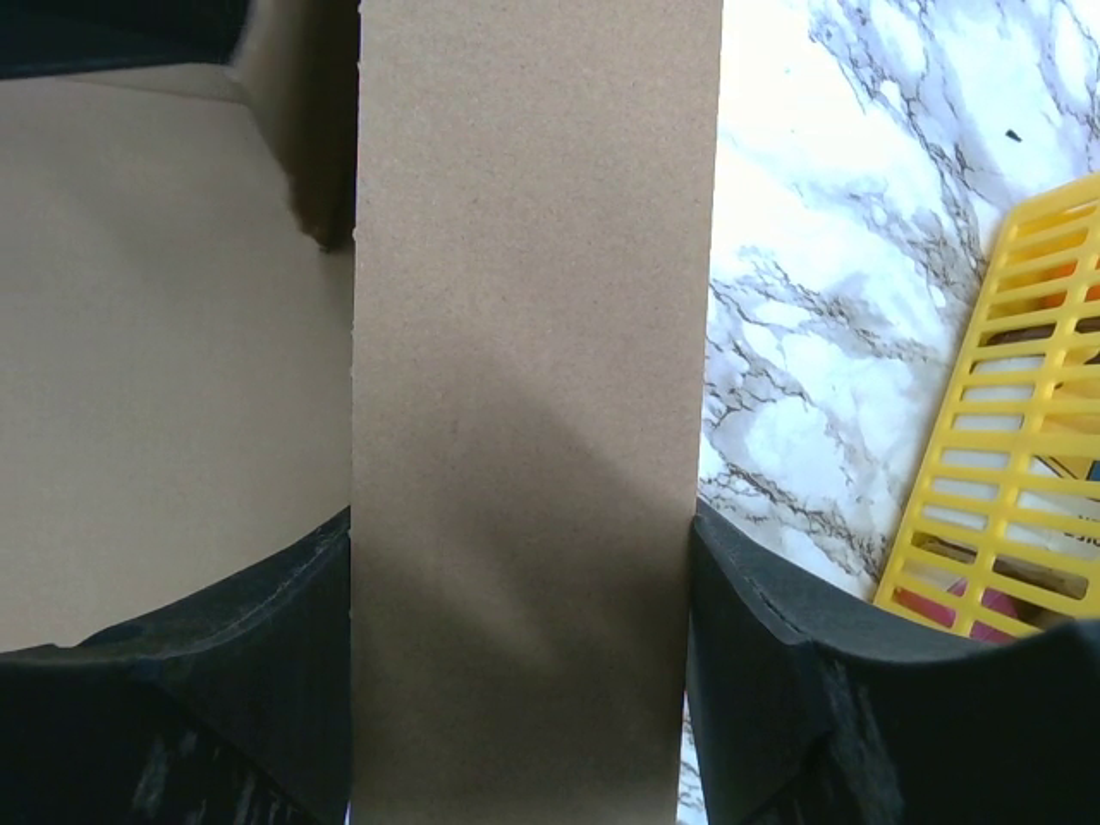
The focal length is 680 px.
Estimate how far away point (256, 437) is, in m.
0.27
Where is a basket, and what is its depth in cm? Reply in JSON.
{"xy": [994, 557], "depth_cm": 27.9}
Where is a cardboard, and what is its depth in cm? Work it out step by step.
Pixel: (533, 236)
Endpoints: (355, 408), (699, 417)
Apparent span = √((699 − 355)² + (417 − 408)²) = 344 px
Physical span ≈ 5.8 cm
Depth = focal length × physical span ÷ apparent span = 680 × 5.8 ÷ 344 = 11.5 cm
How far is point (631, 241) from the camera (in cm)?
11.2
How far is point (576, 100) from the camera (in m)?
0.11
